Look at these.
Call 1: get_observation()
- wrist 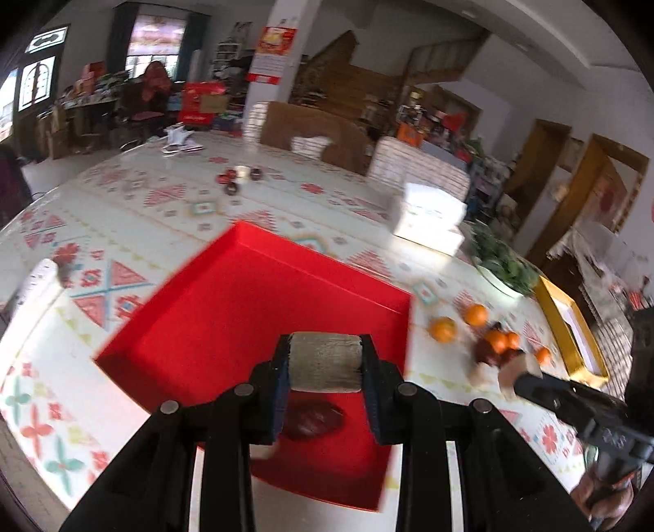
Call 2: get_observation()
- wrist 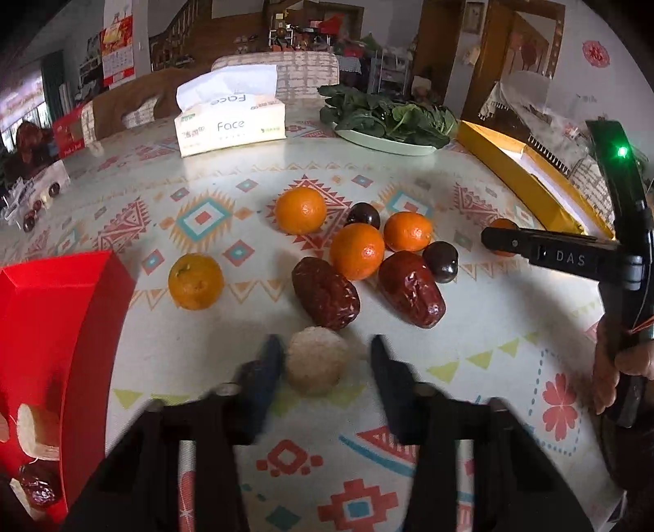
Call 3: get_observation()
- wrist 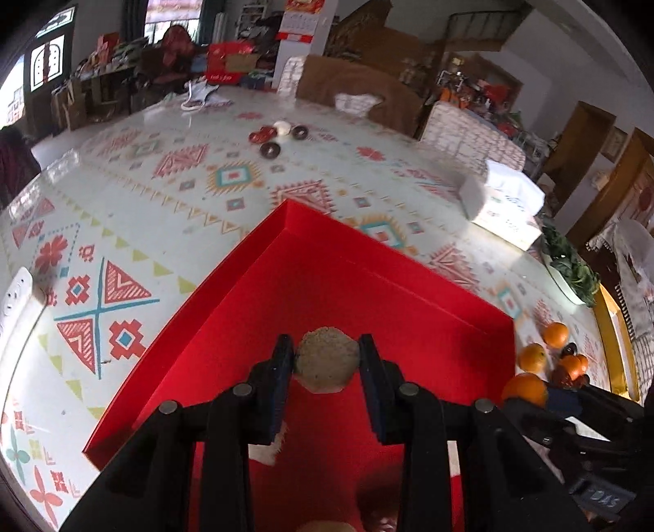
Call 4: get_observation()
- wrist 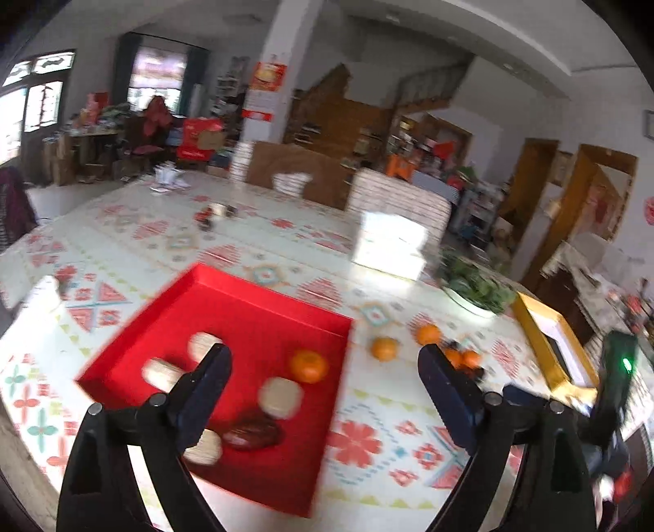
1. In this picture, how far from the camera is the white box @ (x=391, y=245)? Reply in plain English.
Looking through the camera, the white box @ (x=391, y=245) is about 18.7 inches away.
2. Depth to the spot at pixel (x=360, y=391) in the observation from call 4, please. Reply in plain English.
The spot at pixel (x=360, y=391) in the observation from call 4 sits 10.3 inches from the camera.
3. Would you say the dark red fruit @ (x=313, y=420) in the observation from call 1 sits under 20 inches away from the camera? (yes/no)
Yes.
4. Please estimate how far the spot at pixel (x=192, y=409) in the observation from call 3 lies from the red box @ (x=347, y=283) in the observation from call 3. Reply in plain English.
The vector from the spot at pixel (x=192, y=409) in the observation from call 3 to the red box @ (x=347, y=283) in the observation from call 3 has a length of 6.0 inches.
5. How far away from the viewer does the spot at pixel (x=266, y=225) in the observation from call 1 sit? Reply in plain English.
The range from the camera to the spot at pixel (x=266, y=225) in the observation from call 1 is 14.3 inches.
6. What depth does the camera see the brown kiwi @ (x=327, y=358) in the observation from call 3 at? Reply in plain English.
The estimated depth of the brown kiwi @ (x=327, y=358) in the observation from call 3 from the camera is 4.1 inches.
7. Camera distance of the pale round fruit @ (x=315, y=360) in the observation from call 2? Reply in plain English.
The depth of the pale round fruit @ (x=315, y=360) in the observation from call 2 is 4.2 inches.
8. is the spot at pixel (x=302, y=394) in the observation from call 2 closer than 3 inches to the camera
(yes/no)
No.
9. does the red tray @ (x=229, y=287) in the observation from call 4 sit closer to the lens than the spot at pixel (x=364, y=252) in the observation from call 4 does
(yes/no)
Yes.
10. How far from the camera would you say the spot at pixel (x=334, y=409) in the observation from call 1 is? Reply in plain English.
The estimated depth of the spot at pixel (x=334, y=409) in the observation from call 1 from the camera is 6.9 inches.
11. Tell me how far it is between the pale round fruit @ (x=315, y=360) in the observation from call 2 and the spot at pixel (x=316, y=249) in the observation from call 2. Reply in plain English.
As the crow flies, the pale round fruit @ (x=315, y=360) in the observation from call 2 to the spot at pixel (x=316, y=249) in the observation from call 2 is 3.4 inches.
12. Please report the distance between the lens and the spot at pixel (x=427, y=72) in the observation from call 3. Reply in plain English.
The spot at pixel (x=427, y=72) in the observation from call 3 lies at roughly 82.7 inches from the camera.
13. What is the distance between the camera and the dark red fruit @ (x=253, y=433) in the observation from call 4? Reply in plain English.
The depth of the dark red fruit @ (x=253, y=433) in the observation from call 4 is 6.6 inches.
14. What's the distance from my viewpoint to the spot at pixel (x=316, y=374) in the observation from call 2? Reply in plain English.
The spot at pixel (x=316, y=374) in the observation from call 2 has a depth from the camera of 4.1 inches.
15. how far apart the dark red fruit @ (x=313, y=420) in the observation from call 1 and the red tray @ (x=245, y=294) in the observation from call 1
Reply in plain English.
Straight-line distance, the dark red fruit @ (x=313, y=420) in the observation from call 1 to the red tray @ (x=245, y=294) in the observation from call 1: 5.7 inches.
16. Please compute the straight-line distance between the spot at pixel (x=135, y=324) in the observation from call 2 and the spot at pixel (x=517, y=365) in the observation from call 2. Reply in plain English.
The 3D distance between the spot at pixel (x=135, y=324) in the observation from call 2 and the spot at pixel (x=517, y=365) in the observation from call 2 comes to 10.0 inches.
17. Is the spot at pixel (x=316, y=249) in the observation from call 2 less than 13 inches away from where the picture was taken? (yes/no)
Yes.
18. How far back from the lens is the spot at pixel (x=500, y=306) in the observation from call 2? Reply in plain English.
The spot at pixel (x=500, y=306) in the observation from call 2 lies at roughly 6.1 inches from the camera.
